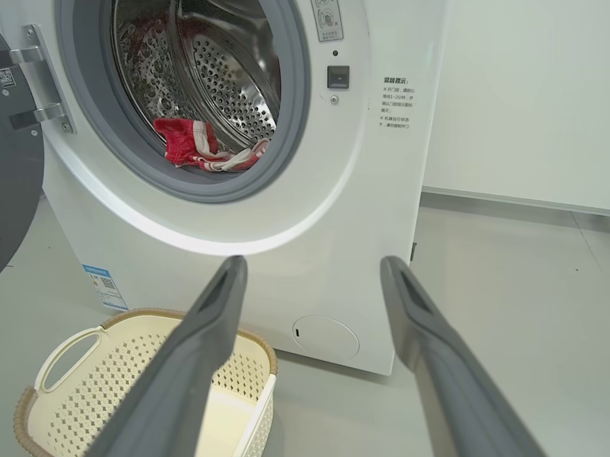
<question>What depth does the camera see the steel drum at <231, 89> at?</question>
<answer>Looks like 0.715 m.</answer>
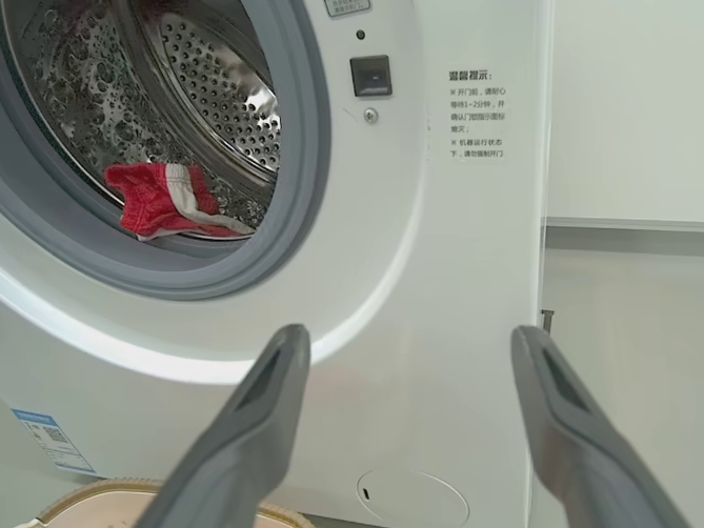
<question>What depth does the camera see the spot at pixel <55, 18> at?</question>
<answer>Looks like 0.562 m.</answer>
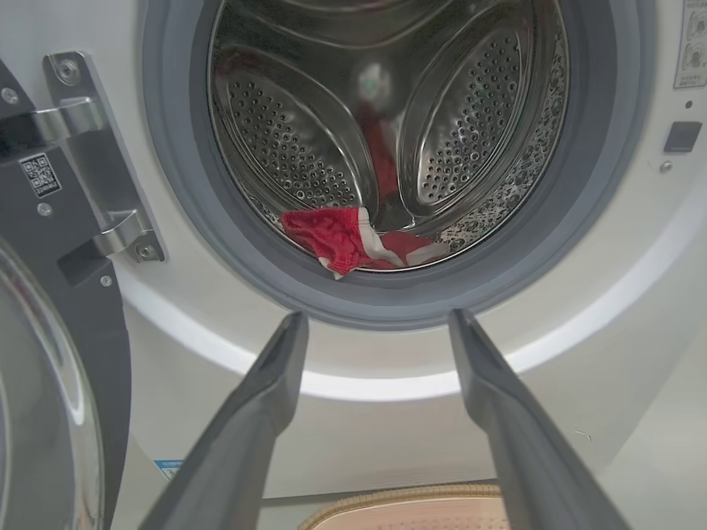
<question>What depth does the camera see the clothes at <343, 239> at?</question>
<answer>Looks like 0.336 m.</answer>
